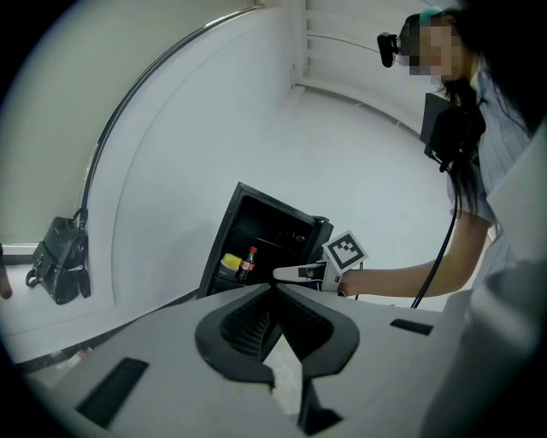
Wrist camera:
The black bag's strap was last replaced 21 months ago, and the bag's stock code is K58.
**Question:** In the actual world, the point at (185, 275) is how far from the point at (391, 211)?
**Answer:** 194.6 cm

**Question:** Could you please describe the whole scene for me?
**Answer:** This is a wide fisheye view of a pale-walled room, with dark gripper jaws in the foreground above a light-coloured surface. On the right, a person wearing head-mounted gear reaches towards an open black compartment that holds a bottle and a yellow item, near a black-and-white square marker. A black bag sits on the left side.

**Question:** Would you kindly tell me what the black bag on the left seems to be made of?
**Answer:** It seems to be made of leather or a similar leather-like material.

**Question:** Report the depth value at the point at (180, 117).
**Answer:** 41.0 cm

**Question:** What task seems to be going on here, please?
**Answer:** Reaching into a black compartment with a hand-held gripper

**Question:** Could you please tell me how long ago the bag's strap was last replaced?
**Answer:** The bag's strap was last replaced 21 months ago.

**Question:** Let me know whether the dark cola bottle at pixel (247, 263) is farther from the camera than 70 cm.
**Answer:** No

